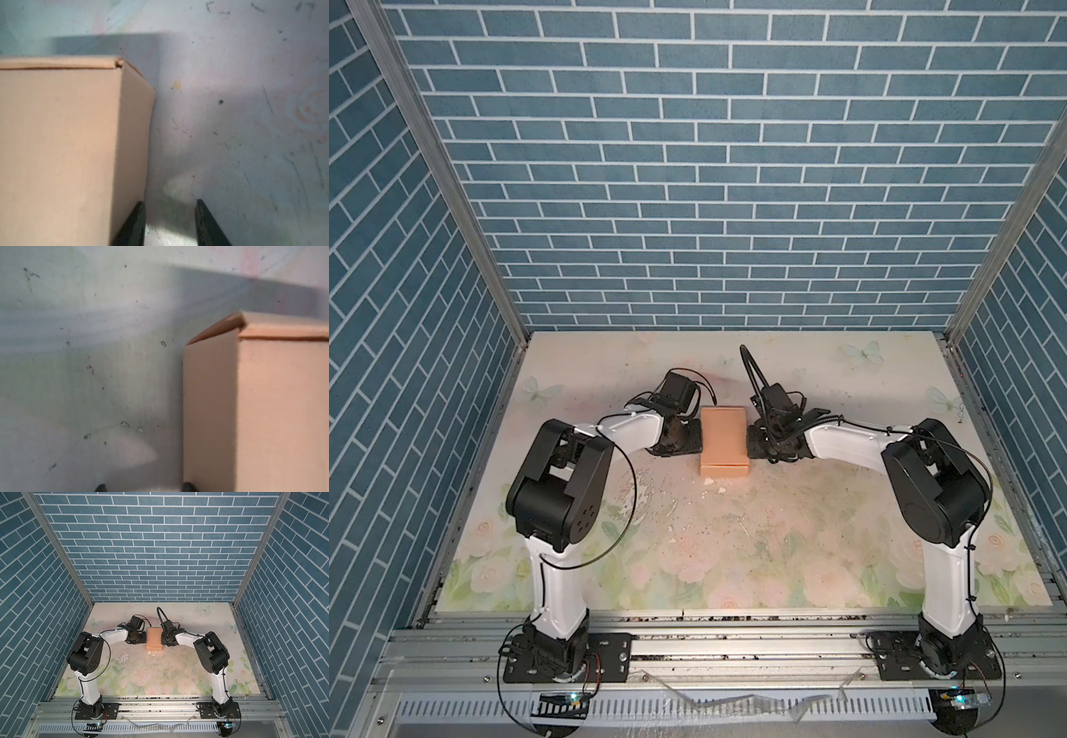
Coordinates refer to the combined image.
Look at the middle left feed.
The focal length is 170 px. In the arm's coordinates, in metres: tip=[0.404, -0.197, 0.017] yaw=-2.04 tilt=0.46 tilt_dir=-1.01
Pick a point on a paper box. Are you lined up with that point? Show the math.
Paper box: pixel (302, 423)
Spot straight below the gripper: (138, 482)
Offset right in the picture ≈ 0.058 m
Offset up in the picture ≈ 0.041 m
Picture right, in the arm's axes = (cos(yaw), sin(yaw)) = (cos(-2.04), sin(-2.04)) = (-0.452, -0.892)
Picture up, in the arm's axes = (-sin(yaw), cos(yaw)) = (0.892, -0.452)
Move = offset right · picture right + offset up · picture up = 0.058 · (-0.452, -0.892) + 0.041 · (0.892, -0.452) = (0.010, -0.070) m
Target = tip + move = (0.404, -0.197) + (0.010, -0.070) = (0.414, -0.267) m
Distance to move = √(0.010² + (-0.070)²) = 0.071 m
Lined up (within 0.02 m)? 0.071 ≥ 0.02, so no
